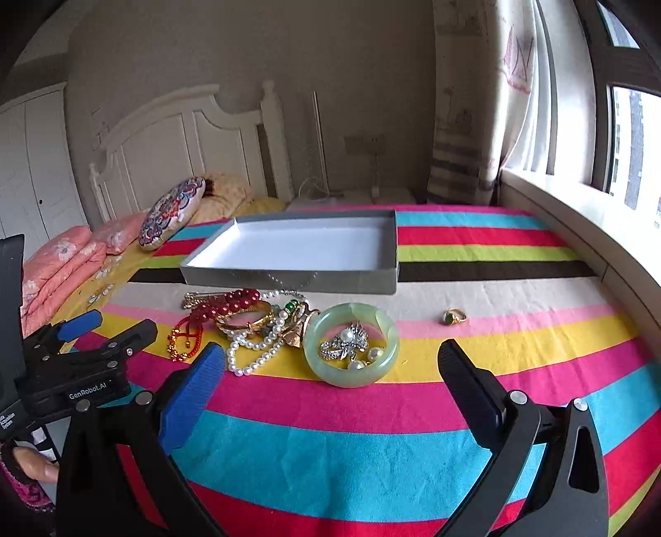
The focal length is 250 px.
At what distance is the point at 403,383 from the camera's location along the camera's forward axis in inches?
7.03

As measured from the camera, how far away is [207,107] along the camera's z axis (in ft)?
2.975

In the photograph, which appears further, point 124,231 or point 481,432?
point 124,231

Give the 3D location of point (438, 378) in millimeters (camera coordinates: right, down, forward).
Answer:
(84, 83, 176)

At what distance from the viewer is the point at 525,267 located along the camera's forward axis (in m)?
0.273

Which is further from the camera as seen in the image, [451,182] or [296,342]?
[451,182]

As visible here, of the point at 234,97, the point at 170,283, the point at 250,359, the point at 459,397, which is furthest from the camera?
the point at 234,97

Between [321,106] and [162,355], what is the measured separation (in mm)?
1077

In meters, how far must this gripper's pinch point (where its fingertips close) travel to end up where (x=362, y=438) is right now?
0.080

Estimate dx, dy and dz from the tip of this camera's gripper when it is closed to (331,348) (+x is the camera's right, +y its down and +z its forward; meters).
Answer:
(-0.001, 0.027, 0.080)

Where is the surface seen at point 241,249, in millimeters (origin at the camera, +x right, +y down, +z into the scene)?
(-144, -37, 389)

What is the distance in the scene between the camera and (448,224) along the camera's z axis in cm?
39.4

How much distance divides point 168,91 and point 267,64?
587 mm

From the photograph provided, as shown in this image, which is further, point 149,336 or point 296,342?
point 296,342

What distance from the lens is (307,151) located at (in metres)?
1.048

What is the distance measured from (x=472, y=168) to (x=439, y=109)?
0.231 metres

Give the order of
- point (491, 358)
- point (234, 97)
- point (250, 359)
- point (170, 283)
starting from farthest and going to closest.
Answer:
point (234, 97) → point (170, 283) → point (250, 359) → point (491, 358)

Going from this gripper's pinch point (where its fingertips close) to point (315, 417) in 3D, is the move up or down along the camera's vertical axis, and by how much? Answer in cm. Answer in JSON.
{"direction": "down", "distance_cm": 6.8}

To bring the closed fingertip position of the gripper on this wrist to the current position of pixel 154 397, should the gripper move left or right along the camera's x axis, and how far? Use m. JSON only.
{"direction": "left", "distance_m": 0.059}

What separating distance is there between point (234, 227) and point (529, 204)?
622 mm

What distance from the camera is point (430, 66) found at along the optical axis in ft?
2.453

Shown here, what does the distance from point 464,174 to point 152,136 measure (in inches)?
59.20

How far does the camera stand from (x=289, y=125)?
38.74 inches

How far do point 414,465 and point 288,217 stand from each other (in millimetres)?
395

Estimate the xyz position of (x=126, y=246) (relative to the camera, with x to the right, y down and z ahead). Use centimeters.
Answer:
(-105.9, -13.4, 99.2)

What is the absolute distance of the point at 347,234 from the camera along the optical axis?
38.7 centimetres

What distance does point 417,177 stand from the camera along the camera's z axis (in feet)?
3.439
